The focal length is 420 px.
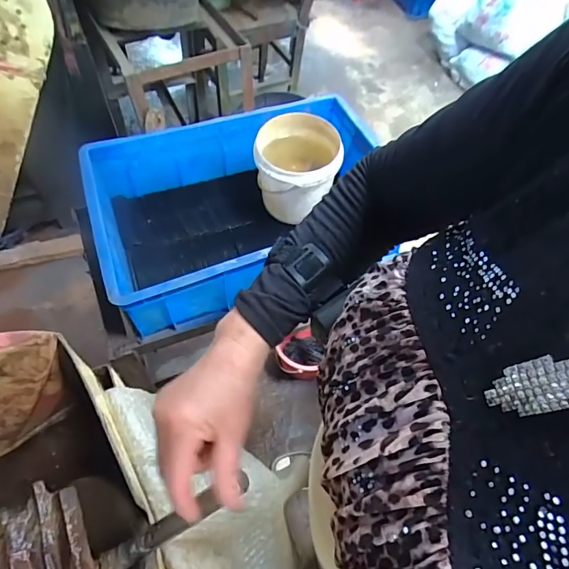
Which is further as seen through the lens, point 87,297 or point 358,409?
point 87,297

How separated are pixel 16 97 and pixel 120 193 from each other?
0.460 metres

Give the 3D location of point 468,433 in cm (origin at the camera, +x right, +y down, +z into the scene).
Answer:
(8.8, 7.2, 20.2)

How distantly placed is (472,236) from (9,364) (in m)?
0.470

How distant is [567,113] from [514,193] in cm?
4.3

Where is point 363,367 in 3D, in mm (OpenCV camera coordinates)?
(47, 50, 251)

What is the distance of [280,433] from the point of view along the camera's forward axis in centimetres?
125.5

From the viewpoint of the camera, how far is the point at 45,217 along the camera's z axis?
1544 millimetres

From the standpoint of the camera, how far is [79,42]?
1094 millimetres

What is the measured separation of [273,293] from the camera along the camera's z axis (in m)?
0.357

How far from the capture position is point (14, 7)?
86.8 centimetres

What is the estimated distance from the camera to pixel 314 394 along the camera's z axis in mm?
1347

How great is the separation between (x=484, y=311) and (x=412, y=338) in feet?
0.138

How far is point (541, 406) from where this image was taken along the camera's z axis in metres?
0.177

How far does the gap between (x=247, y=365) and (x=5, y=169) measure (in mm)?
1159

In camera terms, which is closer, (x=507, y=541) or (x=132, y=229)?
(x=507, y=541)

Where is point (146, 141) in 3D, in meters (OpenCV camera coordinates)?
(-0.251, -0.260, 0.759)

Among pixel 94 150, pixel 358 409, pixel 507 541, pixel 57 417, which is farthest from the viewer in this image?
pixel 94 150

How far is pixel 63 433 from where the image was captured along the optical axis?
570 mm

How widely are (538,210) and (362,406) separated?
0.138m

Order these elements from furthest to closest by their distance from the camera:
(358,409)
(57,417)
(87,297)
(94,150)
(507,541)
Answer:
(87,297) → (94,150) → (57,417) → (358,409) → (507,541)

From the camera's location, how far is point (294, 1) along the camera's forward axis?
1.822 metres

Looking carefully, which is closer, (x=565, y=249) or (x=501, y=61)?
(x=565, y=249)
